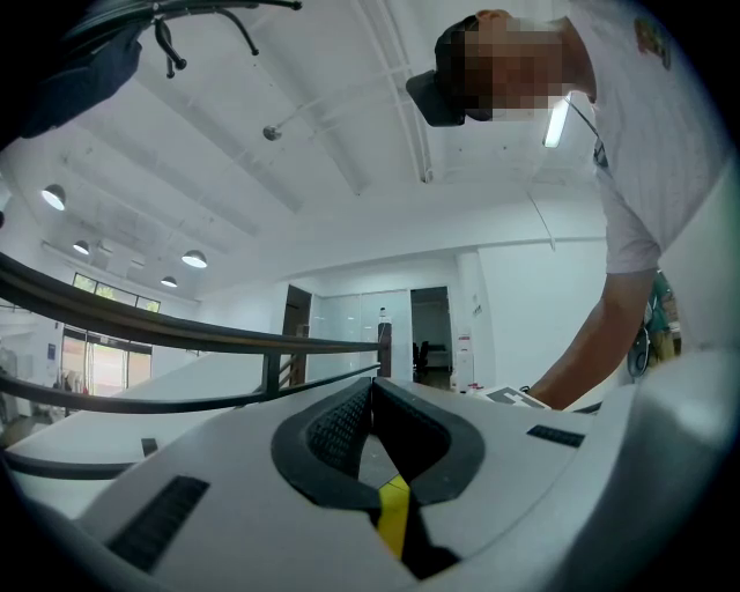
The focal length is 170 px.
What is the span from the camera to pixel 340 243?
328.4 cm

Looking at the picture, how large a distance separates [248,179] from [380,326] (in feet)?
13.53

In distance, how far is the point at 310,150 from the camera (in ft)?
8.37

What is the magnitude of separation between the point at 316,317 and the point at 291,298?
0.97m

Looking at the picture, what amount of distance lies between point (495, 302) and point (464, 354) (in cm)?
180.4

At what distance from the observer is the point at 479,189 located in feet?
8.48

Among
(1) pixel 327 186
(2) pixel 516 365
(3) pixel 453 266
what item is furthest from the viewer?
(3) pixel 453 266

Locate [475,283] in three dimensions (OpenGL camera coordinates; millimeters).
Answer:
(1874, 211, -2898)

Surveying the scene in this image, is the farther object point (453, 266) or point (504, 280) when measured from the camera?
point (453, 266)

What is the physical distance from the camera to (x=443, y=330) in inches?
186.98

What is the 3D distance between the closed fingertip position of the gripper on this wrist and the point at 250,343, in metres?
0.62

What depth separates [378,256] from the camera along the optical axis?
115.08 inches

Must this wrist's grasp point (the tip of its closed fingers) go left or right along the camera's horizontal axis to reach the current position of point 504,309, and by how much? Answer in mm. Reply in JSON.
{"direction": "right", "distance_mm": 1846}

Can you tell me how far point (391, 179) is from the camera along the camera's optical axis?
3197 mm

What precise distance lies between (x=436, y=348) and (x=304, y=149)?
5662mm

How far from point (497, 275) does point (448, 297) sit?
240.8 centimetres

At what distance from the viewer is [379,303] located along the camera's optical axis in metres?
5.16

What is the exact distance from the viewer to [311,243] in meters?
3.56

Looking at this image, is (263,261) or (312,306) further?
(312,306)

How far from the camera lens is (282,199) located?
3.53 metres

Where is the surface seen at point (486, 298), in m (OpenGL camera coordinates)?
(1.671, -0.050, -2.306)

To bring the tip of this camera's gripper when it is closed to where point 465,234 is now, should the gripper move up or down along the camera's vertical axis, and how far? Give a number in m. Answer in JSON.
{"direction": "up", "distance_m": 1.023}

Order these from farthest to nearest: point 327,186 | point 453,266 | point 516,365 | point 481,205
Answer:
1. point 453,266
2. point 327,186
3. point 481,205
4. point 516,365

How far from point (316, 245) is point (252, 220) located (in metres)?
2.44

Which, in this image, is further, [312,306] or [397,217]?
[312,306]

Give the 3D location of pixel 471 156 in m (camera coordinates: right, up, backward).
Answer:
(1.773, 2.499, -2.401)

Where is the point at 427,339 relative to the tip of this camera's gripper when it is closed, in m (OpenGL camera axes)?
(1.582, -1.222, -4.749)
